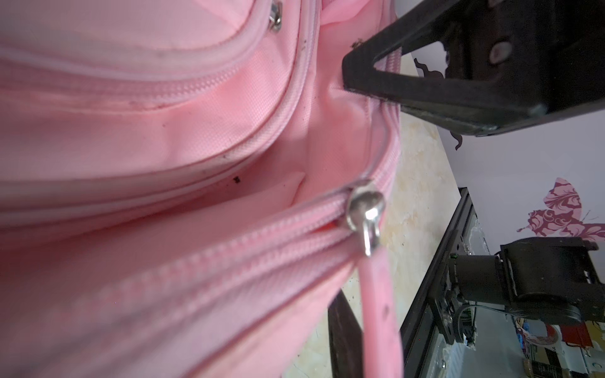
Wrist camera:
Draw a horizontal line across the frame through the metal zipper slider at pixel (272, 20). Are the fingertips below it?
yes
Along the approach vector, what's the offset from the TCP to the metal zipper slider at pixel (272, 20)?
52 millimeters
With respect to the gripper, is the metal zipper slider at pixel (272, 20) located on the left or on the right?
left
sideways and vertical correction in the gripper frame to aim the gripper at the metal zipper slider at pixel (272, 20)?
14 millimeters left, 106 millimeters up
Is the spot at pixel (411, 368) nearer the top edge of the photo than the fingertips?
no
